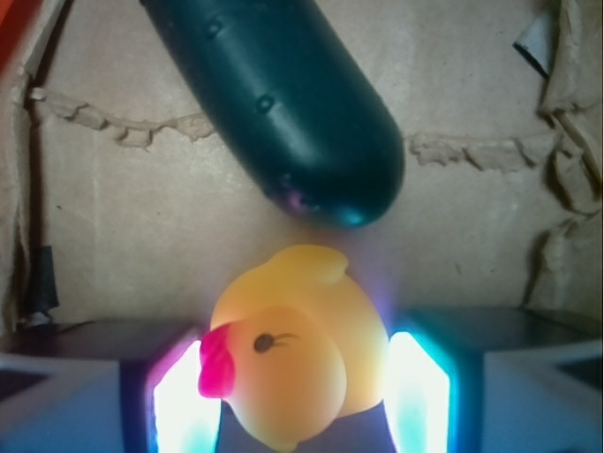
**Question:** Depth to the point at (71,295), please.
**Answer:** 64 mm

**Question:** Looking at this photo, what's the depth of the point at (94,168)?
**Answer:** 62 mm

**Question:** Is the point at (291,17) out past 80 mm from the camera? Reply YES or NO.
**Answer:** NO

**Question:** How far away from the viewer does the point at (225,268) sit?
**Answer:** 62 mm

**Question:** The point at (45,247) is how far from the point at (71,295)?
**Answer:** 12 mm

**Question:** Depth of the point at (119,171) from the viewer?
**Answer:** 62 mm

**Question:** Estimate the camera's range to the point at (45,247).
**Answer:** 63 mm

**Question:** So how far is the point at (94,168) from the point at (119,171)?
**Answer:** 5 mm

